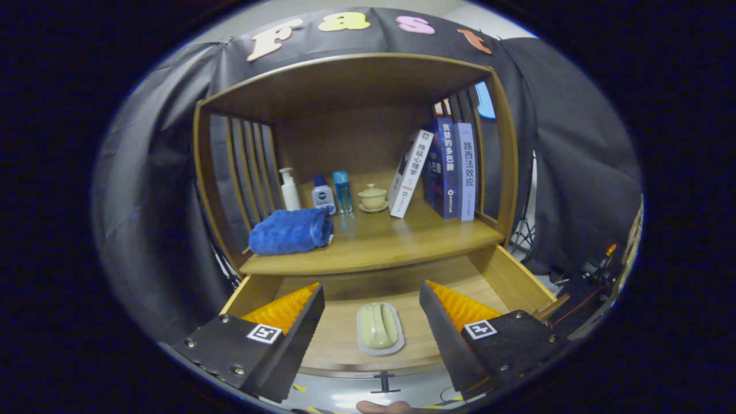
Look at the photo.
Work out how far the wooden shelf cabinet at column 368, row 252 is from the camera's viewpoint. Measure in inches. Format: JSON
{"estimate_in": 13}

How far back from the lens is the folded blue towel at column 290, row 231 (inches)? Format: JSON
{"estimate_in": 13}

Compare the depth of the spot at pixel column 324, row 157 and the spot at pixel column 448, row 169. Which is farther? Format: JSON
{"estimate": "spot at pixel column 324, row 157"}

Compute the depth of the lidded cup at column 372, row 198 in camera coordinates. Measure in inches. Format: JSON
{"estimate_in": 20}

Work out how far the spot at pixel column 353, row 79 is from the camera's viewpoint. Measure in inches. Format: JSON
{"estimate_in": 11}

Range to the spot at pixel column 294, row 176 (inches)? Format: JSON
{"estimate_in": 23}

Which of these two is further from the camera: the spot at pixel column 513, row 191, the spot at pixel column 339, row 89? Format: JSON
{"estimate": "spot at pixel column 339, row 89"}

